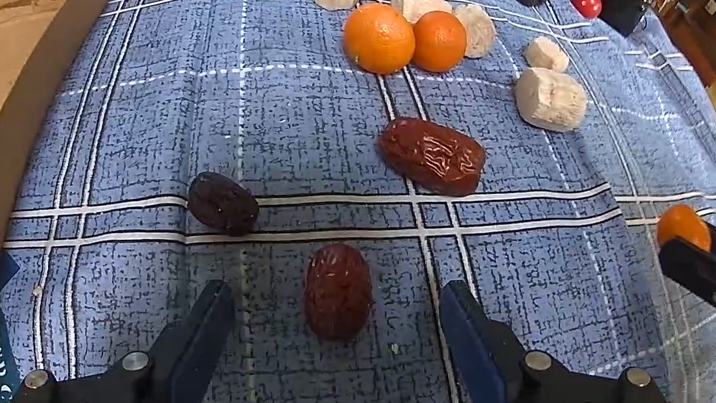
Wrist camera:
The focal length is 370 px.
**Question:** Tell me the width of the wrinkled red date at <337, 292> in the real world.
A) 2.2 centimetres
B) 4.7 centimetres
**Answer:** A

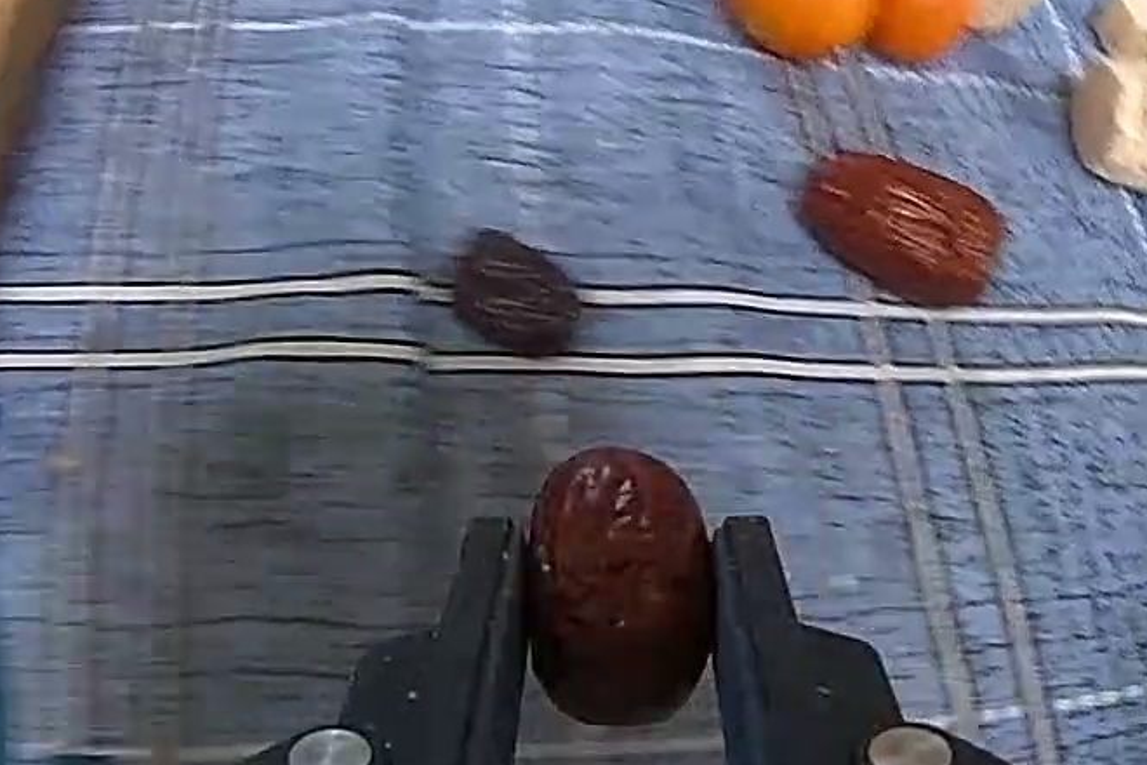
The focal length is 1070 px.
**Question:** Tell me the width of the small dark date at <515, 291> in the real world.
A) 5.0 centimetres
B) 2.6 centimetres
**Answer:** B

